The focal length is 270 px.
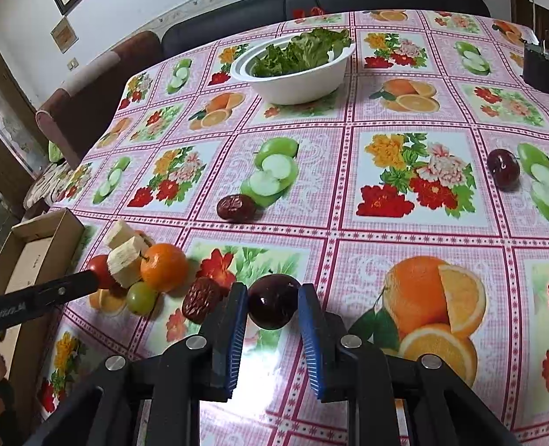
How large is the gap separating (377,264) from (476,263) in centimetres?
6.7

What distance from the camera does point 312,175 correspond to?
21.6 centimetres

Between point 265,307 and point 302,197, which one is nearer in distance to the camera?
point 265,307

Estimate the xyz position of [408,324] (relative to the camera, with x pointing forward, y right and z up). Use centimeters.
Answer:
(12.8, 7.3, -5.5)

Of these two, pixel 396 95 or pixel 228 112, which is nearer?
pixel 396 95

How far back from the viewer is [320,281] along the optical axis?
161 millimetres

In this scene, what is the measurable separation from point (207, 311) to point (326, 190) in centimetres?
12.2

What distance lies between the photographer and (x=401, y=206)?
0.17 meters

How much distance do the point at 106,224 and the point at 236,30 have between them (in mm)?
1372

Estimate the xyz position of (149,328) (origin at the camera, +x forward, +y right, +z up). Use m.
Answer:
(0.175, -0.092, -0.078)

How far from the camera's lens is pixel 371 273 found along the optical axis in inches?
6.05

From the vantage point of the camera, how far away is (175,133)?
1.124ft

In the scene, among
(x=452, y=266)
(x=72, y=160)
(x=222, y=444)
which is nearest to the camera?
(x=222, y=444)

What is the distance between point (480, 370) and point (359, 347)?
0.09 m

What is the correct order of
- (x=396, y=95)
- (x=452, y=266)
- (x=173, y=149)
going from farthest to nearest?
(x=173, y=149)
(x=396, y=95)
(x=452, y=266)

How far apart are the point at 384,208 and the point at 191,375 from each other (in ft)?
0.52

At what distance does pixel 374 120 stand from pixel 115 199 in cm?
31.1

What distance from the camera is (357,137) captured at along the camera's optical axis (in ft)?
0.75

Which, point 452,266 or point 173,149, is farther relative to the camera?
point 173,149

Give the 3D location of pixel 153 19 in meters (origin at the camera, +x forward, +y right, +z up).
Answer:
(1.341, -0.835, 1.418)

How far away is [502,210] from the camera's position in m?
0.14

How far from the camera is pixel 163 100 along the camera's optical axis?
0.43 metres

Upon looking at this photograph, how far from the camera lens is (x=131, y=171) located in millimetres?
323
